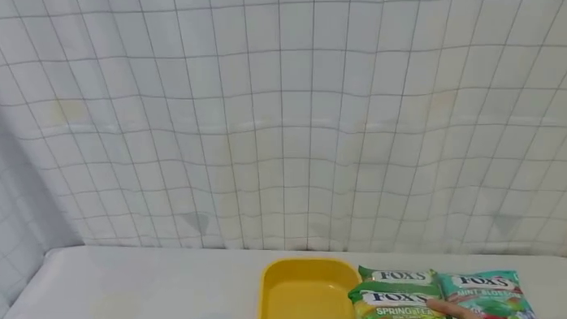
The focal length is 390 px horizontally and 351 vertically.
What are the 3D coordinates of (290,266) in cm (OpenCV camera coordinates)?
(1.0, 20.1, 63.9)

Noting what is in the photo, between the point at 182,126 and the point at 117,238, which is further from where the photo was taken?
the point at 117,238

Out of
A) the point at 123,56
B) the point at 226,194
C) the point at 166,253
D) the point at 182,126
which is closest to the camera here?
the point at 123,56

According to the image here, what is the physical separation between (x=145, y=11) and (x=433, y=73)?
0.394m

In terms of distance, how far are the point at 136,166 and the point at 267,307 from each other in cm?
34.6

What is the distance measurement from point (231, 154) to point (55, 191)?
13.49 inches

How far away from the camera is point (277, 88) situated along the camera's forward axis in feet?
1.926

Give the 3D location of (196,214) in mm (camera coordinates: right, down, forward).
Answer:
(-167, 117, 720)

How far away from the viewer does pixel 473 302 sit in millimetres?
615

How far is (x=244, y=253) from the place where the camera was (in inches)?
29.86

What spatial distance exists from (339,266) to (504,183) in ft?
1.052

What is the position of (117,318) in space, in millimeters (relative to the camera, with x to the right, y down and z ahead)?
(-281, 298, 617)

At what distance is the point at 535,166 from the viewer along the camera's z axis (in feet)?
2.155

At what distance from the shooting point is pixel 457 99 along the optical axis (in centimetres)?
59.5

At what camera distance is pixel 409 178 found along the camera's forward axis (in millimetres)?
651

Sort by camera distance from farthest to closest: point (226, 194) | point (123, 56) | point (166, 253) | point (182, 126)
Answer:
point (166, 253), point (226, 194), point (182, 126), point (123, 56)

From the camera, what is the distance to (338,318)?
61.6cm

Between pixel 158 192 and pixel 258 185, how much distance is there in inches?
7.29

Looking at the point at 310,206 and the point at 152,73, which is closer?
the point at 152,73

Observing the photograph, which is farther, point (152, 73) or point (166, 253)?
point (166, 253)

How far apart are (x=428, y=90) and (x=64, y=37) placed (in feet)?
1.673

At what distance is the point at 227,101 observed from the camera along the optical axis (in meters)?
0.587

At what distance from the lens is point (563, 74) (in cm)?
56.8
